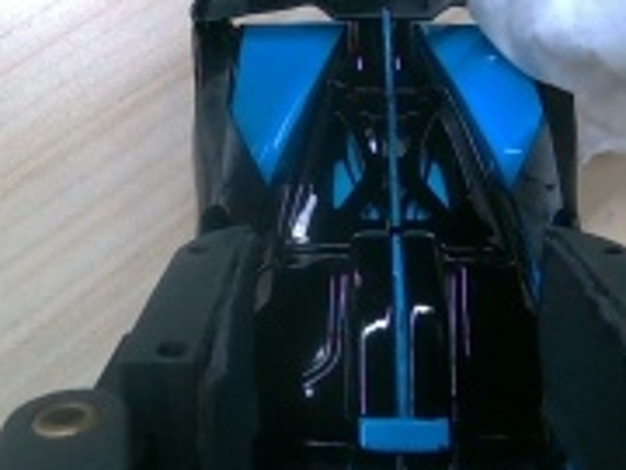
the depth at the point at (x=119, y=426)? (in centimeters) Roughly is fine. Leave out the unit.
7
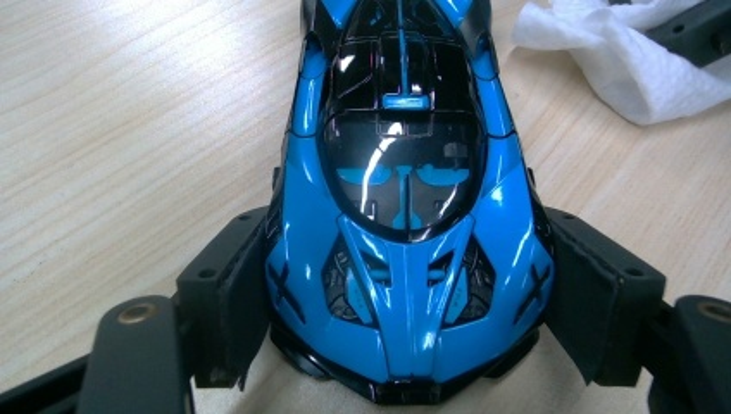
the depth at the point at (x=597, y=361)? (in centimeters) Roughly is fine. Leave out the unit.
7
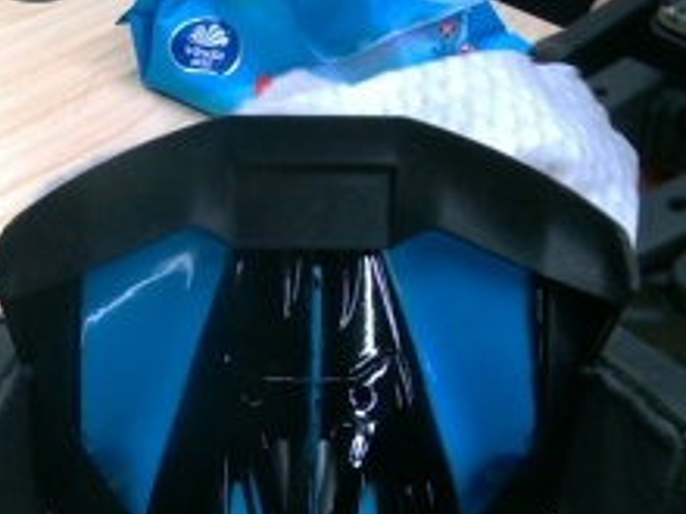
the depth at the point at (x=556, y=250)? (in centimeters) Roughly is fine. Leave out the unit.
7
